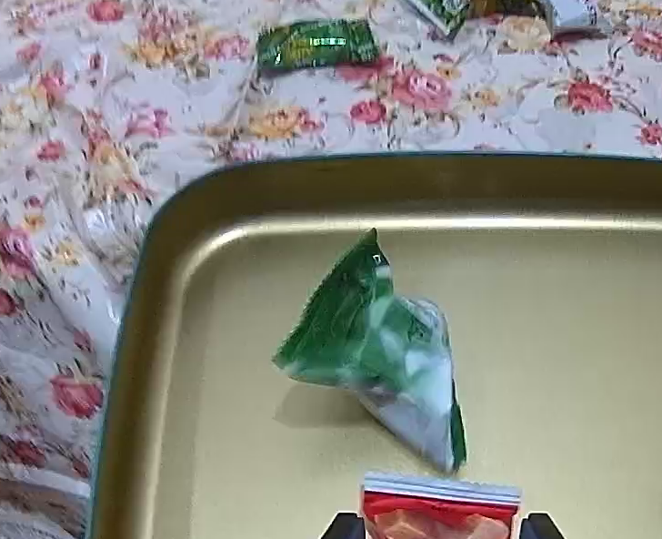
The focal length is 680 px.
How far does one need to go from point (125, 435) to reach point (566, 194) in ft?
0.614

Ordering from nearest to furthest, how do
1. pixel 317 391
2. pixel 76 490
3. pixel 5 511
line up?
pixel 317 391 < pixel 76 490 < pixel 5 511

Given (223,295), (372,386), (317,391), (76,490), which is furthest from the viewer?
(76,490)

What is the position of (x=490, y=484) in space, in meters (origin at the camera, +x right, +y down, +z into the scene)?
(0.049, 0.066, 0.197)

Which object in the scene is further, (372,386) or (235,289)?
(235,289)

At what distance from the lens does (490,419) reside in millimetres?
222

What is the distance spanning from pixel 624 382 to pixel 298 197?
0.142 meters

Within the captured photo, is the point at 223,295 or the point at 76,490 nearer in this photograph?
the point at 223,295

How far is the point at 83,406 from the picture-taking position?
0.988ft

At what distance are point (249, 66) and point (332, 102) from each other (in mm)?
51

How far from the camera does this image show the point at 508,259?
25.7cm

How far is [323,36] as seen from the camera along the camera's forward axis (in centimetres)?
32.0

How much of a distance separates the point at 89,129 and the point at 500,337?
0.712ft

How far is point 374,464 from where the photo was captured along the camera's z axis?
0.711ft

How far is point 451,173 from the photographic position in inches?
10.09

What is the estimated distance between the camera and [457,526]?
18.8 cm

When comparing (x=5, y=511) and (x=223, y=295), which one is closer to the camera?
(x=223, y=295)

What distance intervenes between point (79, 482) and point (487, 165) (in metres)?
0.276

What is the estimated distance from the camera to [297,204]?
26.9 centimetres

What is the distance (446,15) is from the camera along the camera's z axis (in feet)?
1.087

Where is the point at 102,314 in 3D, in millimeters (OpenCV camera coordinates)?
(-92, 16, 262)

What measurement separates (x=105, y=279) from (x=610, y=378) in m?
0.199

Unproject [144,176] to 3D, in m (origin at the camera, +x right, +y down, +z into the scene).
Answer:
(-0.084, -0.043, 0.294)
